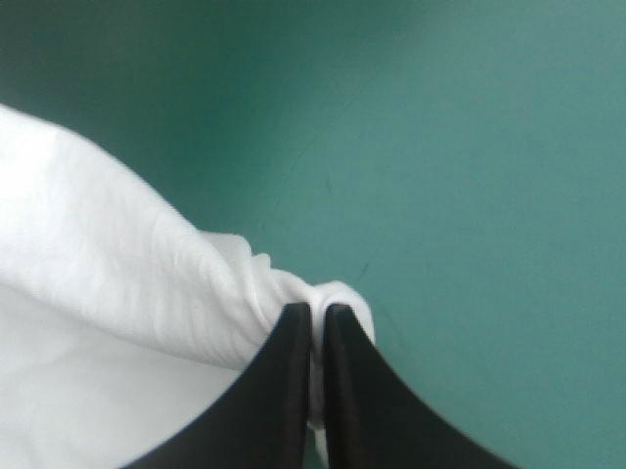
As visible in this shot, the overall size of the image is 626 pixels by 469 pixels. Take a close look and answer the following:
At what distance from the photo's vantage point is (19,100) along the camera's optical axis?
1.032ft

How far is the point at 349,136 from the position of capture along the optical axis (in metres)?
0.311

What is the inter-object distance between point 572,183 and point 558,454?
0.157 m

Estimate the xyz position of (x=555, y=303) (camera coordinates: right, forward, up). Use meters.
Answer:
(0.141, 0.283, -0.053)

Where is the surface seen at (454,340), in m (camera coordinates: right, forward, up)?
(0.081, 0.276, -0.073)

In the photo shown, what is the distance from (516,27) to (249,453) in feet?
1.146

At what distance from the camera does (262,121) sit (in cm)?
31.3

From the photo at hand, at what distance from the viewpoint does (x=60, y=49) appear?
0.326 metres

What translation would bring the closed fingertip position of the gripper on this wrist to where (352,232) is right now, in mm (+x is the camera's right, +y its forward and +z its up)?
(24, 170, 20)

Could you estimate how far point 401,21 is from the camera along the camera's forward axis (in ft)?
1.103

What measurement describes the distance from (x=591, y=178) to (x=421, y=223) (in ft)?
0.367

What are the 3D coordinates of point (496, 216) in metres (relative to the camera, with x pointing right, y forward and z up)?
(0.113, 0.297, -0.003)

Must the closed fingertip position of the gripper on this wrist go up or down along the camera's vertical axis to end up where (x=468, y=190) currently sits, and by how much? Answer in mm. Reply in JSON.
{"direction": "up", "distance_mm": 46}

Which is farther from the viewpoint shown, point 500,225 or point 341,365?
point 500,225

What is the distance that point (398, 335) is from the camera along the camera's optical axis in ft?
0.907

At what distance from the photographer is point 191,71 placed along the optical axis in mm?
323

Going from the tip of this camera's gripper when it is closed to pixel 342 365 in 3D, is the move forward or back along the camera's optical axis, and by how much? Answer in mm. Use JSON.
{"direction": "back", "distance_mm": 34}

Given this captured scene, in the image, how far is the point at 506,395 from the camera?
0.879ft

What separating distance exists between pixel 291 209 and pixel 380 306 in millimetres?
78

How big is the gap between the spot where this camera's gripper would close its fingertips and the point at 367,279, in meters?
0.166

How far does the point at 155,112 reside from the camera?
0.314 metres

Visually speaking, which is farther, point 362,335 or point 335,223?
point 335,223

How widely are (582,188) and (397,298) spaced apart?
0.137 meters

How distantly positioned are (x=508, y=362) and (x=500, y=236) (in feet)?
0.237

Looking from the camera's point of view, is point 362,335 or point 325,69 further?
point 325,69
